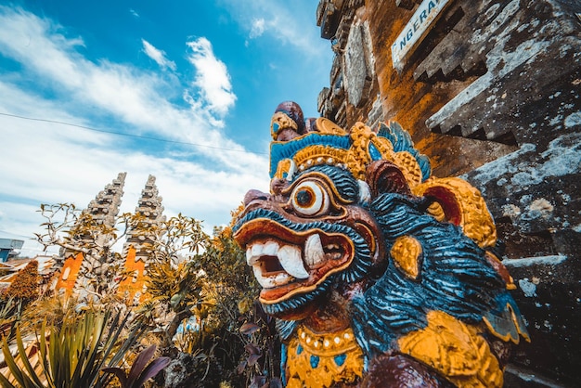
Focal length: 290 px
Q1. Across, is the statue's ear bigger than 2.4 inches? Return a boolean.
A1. true

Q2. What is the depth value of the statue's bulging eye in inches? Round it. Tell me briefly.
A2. The camera is 26 inches from the statue's bulging eye.

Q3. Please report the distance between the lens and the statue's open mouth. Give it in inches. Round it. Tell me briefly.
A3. Roughly 24 inches from the viewpoint.

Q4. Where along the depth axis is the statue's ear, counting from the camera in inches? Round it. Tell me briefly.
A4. Close to 27 inches.

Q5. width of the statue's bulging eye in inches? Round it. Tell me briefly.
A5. Approximately 3 inches.

